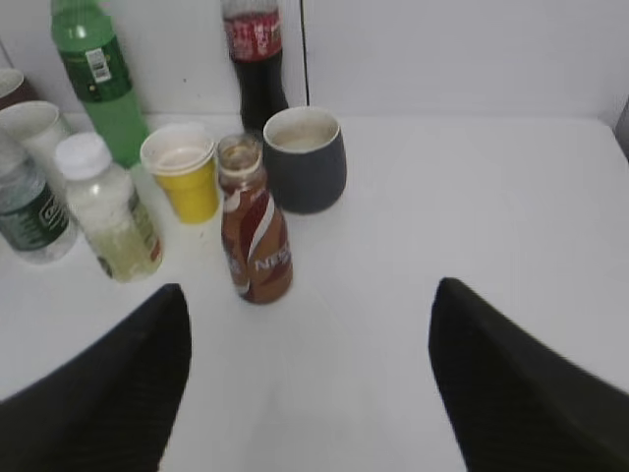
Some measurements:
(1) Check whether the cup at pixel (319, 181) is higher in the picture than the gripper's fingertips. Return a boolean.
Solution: True.
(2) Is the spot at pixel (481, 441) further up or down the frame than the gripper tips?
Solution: Down.
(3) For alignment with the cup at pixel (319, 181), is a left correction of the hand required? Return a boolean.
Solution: False
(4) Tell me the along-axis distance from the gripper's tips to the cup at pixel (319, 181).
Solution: Around 13.6 in.
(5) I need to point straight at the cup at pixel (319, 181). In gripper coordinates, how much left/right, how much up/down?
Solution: Right: 0.5 in, then down: 3.5 in.
